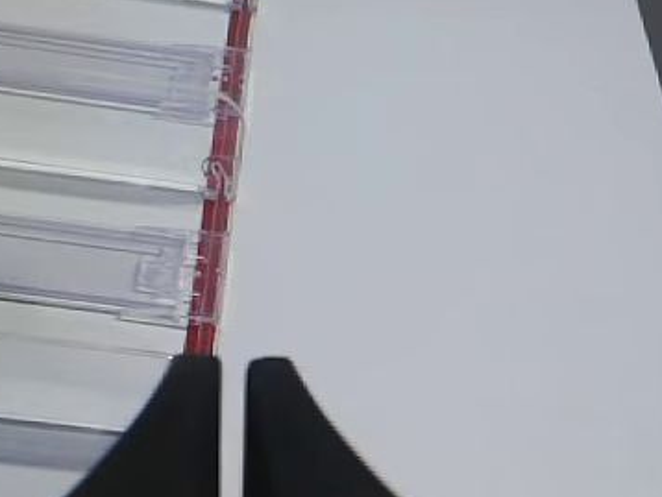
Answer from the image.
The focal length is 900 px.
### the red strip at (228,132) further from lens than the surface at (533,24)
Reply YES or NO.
NO.

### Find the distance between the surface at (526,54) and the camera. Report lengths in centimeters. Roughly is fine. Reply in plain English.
The depth of the surface at (526,54) is 45 cm.

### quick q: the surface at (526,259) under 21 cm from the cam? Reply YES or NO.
NO.

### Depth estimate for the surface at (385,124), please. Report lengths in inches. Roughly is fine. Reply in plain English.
From where the picture was taken, the surface at (385,124) is about 16 in away.

